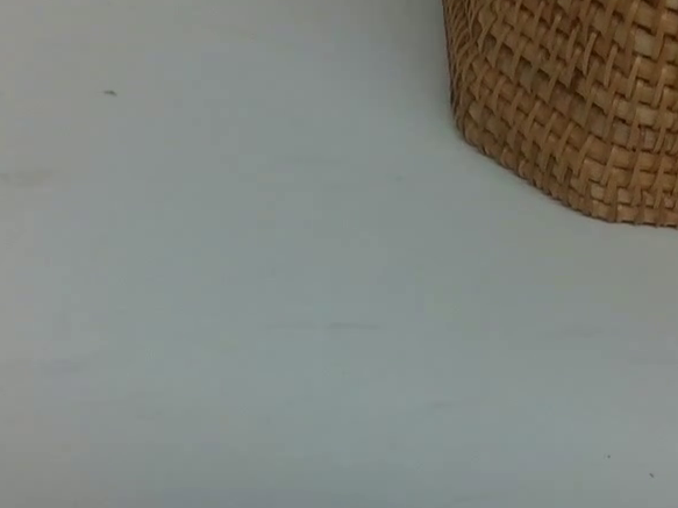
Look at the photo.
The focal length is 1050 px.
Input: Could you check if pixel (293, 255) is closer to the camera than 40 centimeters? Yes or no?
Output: Yes
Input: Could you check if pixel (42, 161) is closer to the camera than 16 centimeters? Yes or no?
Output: No
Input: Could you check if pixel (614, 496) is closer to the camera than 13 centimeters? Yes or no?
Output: No
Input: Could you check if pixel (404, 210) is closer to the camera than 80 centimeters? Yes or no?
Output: Yes
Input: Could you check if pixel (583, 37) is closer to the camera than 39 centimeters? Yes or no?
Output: Yes
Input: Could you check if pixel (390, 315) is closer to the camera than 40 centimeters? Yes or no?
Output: Yes
